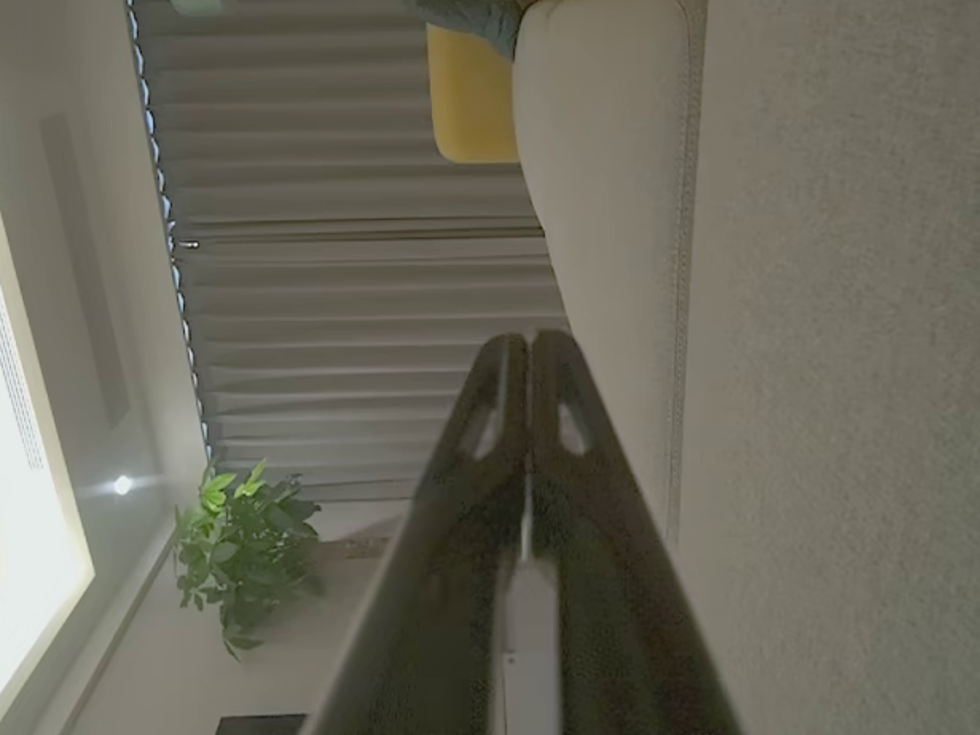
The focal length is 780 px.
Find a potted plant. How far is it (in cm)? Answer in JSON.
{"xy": [241, 531], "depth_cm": 359.6}
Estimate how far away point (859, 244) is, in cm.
22.6
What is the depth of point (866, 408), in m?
0.226
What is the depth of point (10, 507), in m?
2.946
